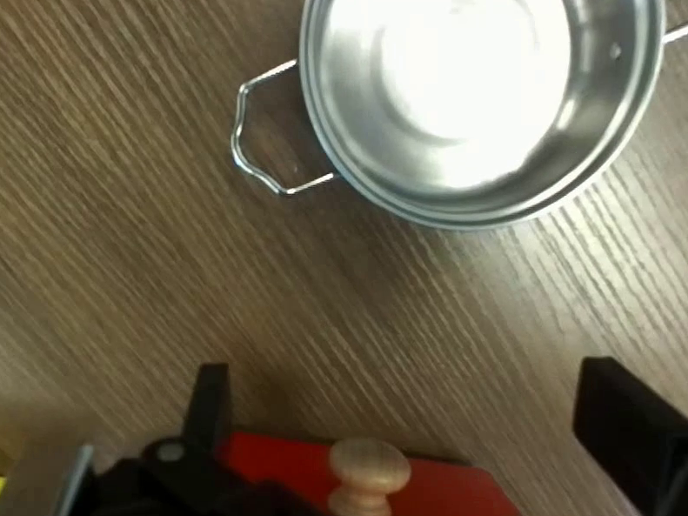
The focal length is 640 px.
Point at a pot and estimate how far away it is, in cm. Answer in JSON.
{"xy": [477, 97], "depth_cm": 20.6}
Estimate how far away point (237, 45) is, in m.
0.201
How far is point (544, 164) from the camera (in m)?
0.206
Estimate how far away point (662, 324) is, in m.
0.230
